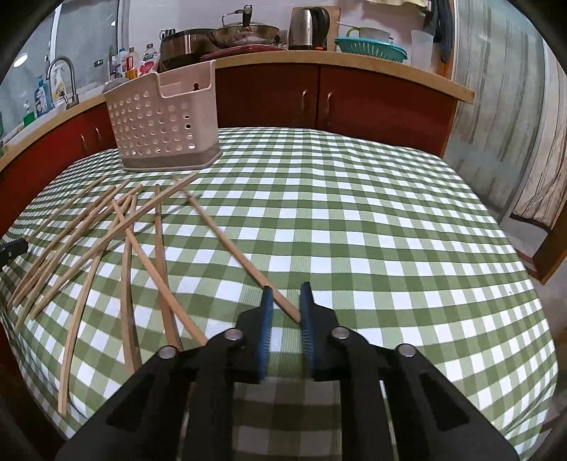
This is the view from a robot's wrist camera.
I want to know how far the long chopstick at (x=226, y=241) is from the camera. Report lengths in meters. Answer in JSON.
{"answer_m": 0.17}
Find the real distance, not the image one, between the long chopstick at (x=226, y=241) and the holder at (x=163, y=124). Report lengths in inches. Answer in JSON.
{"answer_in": 8}
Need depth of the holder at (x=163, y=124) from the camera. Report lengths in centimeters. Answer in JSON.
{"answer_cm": 22}
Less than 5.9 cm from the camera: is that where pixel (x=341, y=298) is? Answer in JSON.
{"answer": false}
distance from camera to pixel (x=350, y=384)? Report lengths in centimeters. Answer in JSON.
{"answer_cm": 5}
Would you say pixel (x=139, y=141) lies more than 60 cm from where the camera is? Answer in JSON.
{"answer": false}
